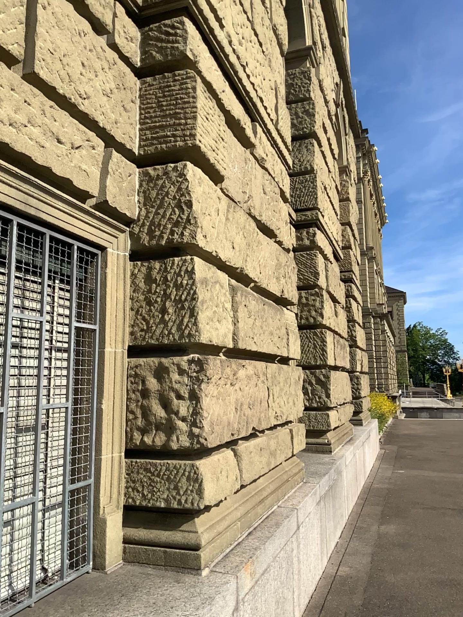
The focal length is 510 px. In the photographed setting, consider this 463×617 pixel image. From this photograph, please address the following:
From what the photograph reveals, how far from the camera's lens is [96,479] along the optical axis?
7.97ft

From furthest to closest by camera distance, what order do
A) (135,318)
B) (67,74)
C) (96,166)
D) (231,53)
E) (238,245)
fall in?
(231,53) → (238,245) → (135,318) → (96,166) → (67,74)

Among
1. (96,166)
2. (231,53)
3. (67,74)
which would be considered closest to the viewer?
(67,74)

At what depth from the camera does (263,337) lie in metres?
3.58

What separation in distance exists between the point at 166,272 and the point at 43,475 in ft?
3.58

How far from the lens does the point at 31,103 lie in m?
1.99

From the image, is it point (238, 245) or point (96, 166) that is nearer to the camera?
point (96, 166)

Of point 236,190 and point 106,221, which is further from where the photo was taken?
point 236,190

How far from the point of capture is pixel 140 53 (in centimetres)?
277

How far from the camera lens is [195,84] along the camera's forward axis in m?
2.82

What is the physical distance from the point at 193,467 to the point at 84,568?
0.67 meters

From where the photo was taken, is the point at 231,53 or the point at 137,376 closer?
the point at 137,376

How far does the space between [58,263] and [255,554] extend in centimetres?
181

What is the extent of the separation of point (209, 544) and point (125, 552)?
1.33 ft

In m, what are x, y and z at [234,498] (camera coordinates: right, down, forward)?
(0.02, 1.07, 2.80)

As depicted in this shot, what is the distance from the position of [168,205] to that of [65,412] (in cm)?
114

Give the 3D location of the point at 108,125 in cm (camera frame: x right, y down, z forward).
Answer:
(-60, -86, 251)

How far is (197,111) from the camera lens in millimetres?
2781

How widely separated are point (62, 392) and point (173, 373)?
0.52 m

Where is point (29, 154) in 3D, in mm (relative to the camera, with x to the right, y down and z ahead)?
(-768, -563, 1959)

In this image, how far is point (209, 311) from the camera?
8.91ft

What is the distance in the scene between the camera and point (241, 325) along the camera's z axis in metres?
3.15

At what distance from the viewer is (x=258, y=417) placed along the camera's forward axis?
10.8 ft
